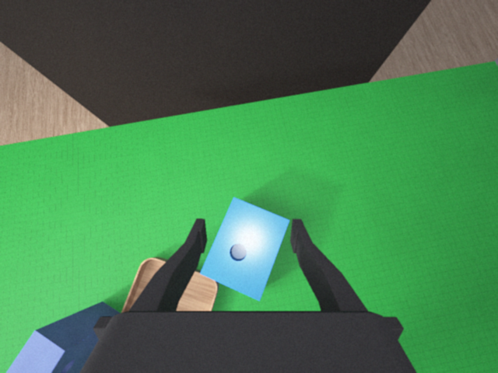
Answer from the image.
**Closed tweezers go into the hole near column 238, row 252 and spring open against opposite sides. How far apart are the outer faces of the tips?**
2.4 cm

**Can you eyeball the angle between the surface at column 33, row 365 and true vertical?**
90 deg

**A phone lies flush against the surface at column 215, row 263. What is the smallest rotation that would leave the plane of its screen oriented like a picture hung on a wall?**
90 deg

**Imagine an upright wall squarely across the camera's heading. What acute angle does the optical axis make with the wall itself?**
13 deg

